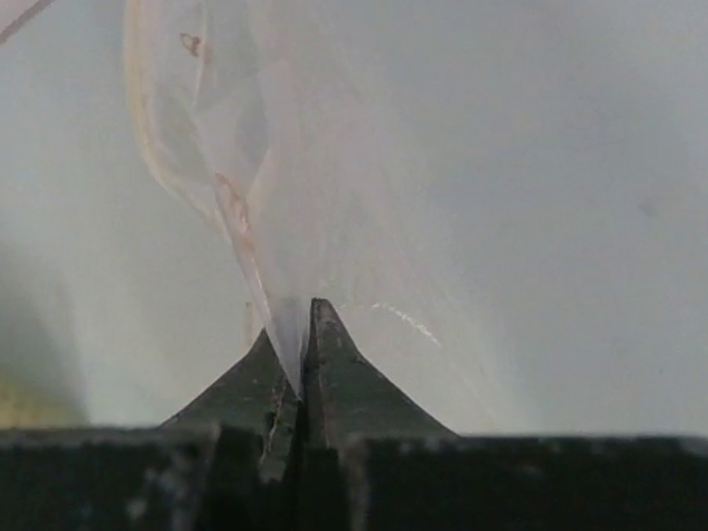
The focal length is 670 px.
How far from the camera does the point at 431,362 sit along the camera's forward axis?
1.138 ft

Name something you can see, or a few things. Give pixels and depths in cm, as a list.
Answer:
- bag (257, 140): 40.0 cm

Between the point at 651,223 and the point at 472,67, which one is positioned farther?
the point at 472,67

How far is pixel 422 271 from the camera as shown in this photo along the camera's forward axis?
1.163 ft

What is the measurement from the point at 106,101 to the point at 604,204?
322 mm

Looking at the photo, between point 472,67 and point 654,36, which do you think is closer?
point 654,36

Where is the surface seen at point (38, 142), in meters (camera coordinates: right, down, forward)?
(-0.228, -0.089, 0.463)

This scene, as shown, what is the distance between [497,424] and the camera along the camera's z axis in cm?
33.4

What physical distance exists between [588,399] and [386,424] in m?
0.265

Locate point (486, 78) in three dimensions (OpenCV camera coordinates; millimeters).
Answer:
(69, -98, 352)

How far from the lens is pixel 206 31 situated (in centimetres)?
41.9

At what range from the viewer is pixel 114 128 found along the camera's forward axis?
439 millimetres

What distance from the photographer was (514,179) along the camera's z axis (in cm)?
34.2

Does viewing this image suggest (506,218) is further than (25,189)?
No

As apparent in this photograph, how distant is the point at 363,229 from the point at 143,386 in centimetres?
17.0

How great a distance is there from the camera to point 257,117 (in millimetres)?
401

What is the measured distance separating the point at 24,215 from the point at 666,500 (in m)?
0.497

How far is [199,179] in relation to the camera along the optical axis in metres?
0.410
